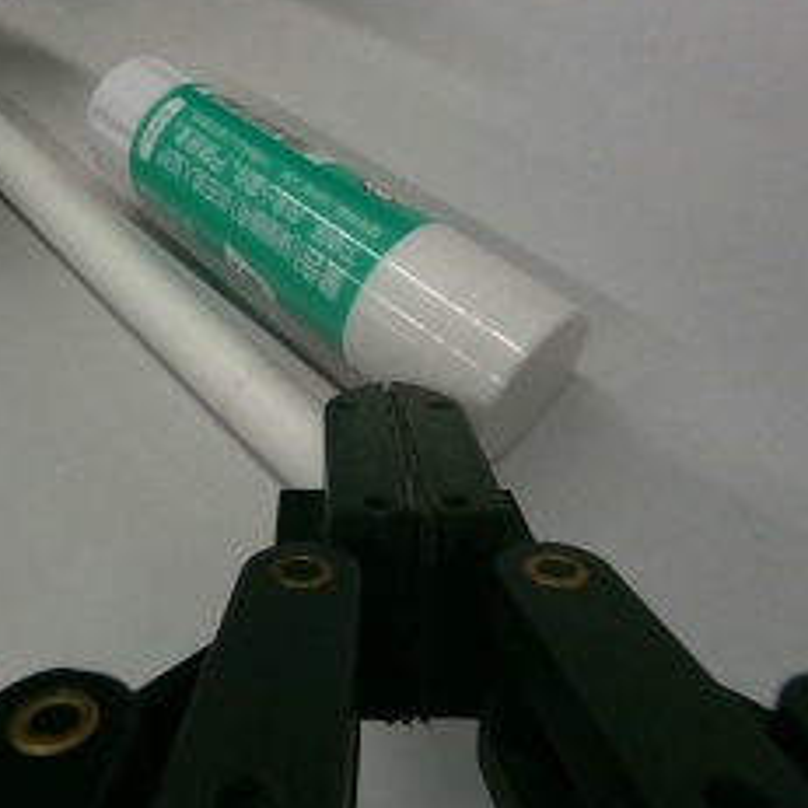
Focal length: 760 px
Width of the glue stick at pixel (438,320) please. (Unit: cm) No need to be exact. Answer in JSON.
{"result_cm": 2}

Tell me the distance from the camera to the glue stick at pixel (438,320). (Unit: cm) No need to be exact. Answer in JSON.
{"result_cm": 10}

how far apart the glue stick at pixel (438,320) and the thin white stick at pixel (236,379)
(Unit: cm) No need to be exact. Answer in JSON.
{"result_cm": 4}

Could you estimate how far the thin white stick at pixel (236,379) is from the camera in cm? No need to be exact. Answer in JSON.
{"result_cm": 12}

